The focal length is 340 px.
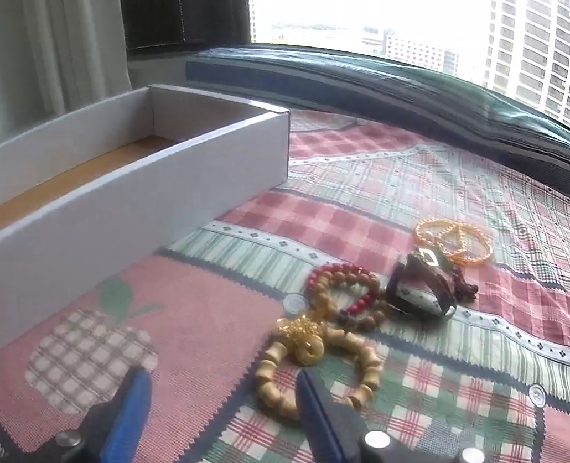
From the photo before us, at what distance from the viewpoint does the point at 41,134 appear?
40.5 cm

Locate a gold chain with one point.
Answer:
(452,238)

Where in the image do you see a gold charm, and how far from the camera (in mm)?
(302, 337), 242 mm

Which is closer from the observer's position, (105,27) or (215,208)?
(215,208)

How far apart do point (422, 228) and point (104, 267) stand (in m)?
0.357

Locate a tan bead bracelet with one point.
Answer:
(316,376)

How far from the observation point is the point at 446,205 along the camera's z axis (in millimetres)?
449

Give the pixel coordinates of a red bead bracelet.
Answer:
(344, 285)

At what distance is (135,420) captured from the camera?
0.277 ft

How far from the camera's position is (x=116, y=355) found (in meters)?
0.227

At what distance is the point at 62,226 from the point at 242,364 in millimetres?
183

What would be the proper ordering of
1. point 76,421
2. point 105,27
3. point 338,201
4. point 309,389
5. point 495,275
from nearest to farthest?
point 309,389 < point 76,421 < point 495,275 < point 338,201 < point 105,27

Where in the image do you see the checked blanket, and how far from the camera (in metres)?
(467, 398), 0.219 metres

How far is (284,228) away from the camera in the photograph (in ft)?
1.216

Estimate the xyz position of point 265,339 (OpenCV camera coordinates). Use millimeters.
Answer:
(-14, 85, 258)

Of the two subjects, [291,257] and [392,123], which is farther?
[392,123]

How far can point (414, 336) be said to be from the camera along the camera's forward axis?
0.268 metres

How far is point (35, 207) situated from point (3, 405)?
31.4 cm

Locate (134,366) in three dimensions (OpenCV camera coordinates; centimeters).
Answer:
(-11.3, 10.1, 22.4)

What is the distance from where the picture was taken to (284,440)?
0.628ft

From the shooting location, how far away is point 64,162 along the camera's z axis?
459 millimetres
